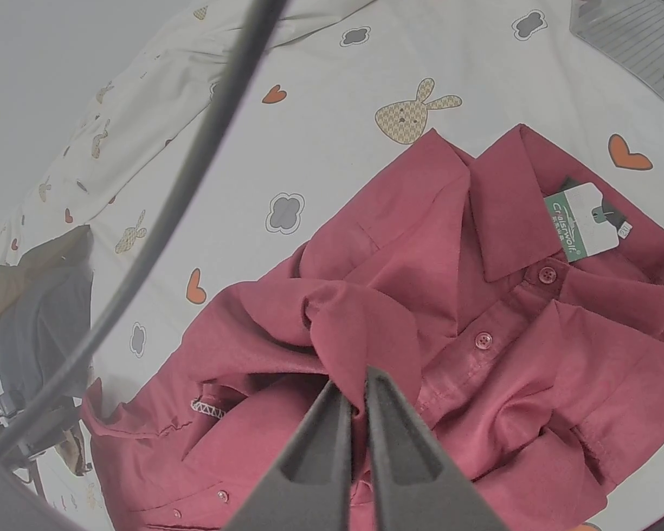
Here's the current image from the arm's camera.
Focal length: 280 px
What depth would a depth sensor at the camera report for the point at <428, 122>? 23.1 cm
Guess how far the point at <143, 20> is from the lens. 56.2 cm
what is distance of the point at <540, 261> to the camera 15.3 cm
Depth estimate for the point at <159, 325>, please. 33.1 cm
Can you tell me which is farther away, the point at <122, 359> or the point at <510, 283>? the point at <122, 359>
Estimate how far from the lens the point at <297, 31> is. 33.8 cm
